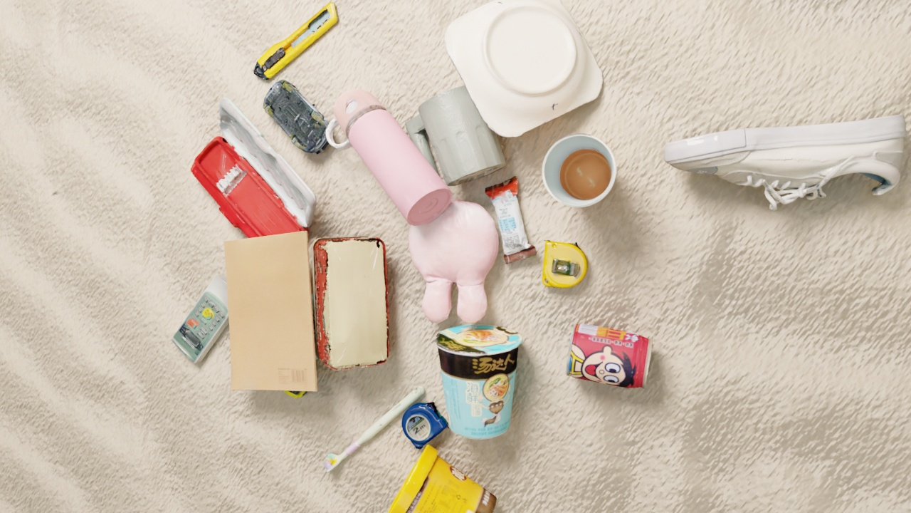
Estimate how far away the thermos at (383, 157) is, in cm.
82.6
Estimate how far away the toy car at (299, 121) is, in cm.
89.8
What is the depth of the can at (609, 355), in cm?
78.4
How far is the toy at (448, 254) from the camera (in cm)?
83.6
